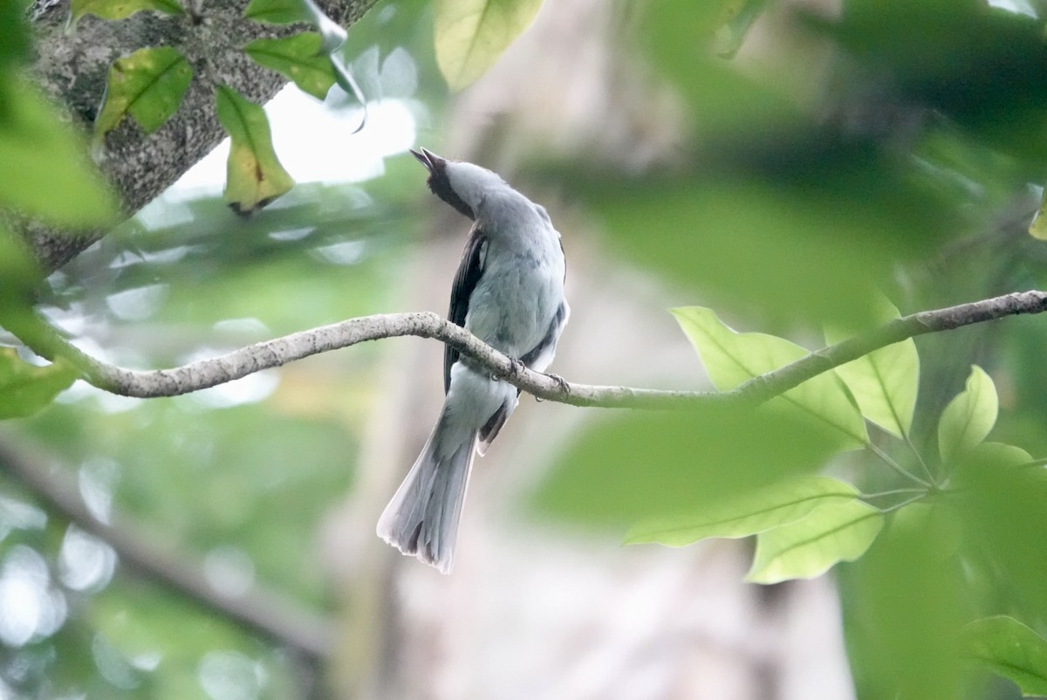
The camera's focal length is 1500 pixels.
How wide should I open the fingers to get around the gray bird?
About 5.0 cm.
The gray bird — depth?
About 72.4 cm.
